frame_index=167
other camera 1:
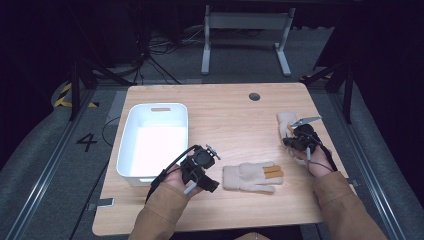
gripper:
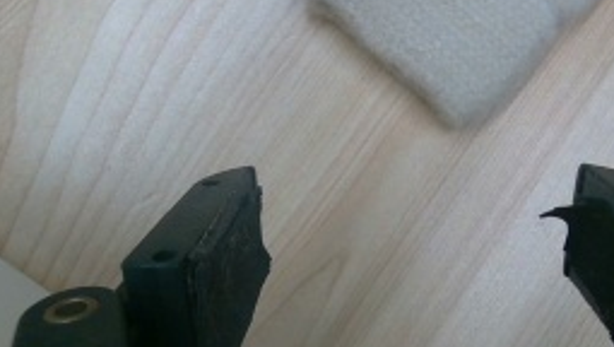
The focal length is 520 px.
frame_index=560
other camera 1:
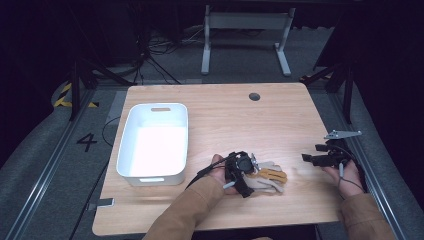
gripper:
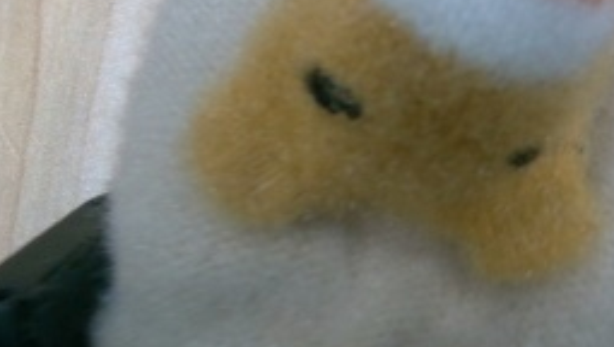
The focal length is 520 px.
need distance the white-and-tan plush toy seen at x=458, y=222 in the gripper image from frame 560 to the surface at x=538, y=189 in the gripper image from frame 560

1.2 cm

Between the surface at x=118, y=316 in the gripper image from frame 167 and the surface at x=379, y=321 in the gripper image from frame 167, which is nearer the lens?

The surface at x=118, y=316 in the gripper image from frame 167

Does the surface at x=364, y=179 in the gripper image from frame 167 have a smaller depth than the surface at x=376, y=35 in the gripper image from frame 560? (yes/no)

No

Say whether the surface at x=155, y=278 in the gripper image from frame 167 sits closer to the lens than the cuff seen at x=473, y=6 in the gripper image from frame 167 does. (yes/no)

Yes

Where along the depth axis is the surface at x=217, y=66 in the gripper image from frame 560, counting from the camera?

7.7 cm

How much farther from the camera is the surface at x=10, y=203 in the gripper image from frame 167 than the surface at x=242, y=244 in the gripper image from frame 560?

11.1 cm

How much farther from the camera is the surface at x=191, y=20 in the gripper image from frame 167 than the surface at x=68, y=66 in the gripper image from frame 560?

7.7 cm

